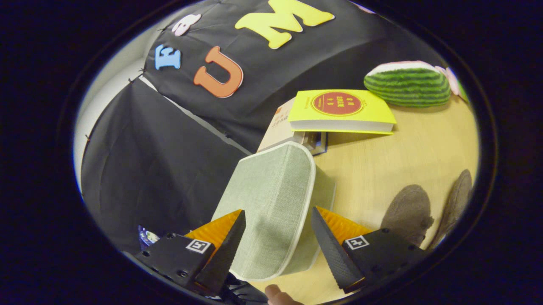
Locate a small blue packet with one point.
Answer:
(146,237)

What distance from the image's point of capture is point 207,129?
3.068 feet

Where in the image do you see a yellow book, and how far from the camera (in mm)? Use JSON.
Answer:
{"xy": [339, 111], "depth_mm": 287}

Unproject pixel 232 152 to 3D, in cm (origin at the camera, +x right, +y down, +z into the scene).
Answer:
(-32.3, -2.1, 100.0)

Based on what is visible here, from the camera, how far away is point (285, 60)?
0.435 metres

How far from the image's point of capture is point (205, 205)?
3.040 feet

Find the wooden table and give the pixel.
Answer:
[407, 152]

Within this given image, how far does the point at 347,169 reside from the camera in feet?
0.964

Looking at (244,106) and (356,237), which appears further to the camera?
(244,106)

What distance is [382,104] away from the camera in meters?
0.253

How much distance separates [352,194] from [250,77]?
26.63 inches

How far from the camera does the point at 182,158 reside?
2.818ft

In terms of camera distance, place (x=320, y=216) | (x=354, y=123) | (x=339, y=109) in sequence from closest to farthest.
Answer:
1. (x=320, y=216)
2. (x=354, y=123)
3. (x=339, y=109)

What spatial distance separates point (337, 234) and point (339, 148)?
0.313 metres

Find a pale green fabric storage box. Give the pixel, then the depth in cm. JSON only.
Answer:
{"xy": [273, 203], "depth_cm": 15.2}

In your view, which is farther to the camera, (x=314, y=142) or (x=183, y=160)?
(x=183, y=160)

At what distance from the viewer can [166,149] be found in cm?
80.4

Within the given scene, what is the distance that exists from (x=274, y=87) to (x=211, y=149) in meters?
0.677

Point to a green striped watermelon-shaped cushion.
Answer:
(407, 86)

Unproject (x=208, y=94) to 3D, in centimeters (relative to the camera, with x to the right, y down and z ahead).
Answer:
(-42.9, -44.2, 71.8)

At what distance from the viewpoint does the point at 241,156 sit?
102.2cm

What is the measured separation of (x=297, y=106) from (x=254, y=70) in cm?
37.9
